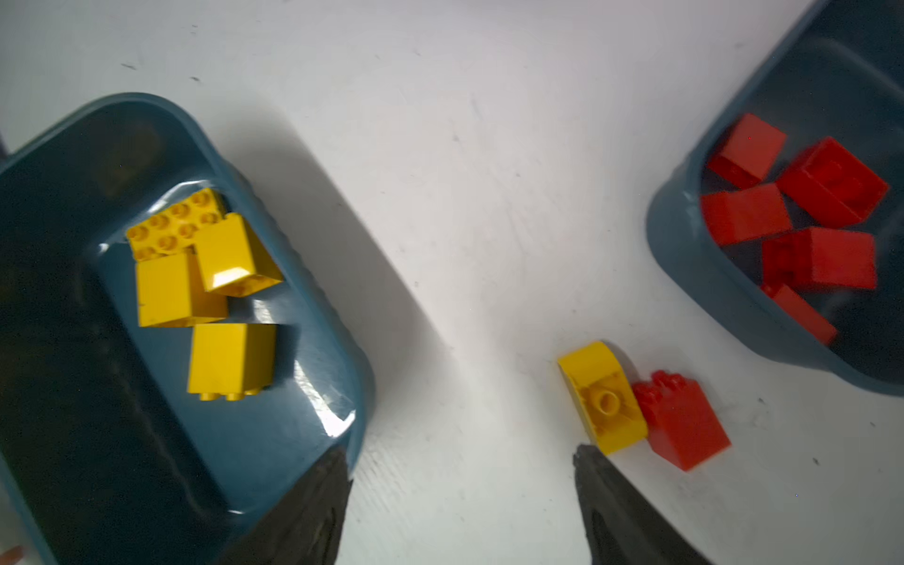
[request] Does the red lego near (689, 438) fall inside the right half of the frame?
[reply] yes
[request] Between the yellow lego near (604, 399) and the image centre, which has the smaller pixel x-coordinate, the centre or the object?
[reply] the centre
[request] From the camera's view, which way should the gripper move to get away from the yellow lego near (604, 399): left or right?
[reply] left
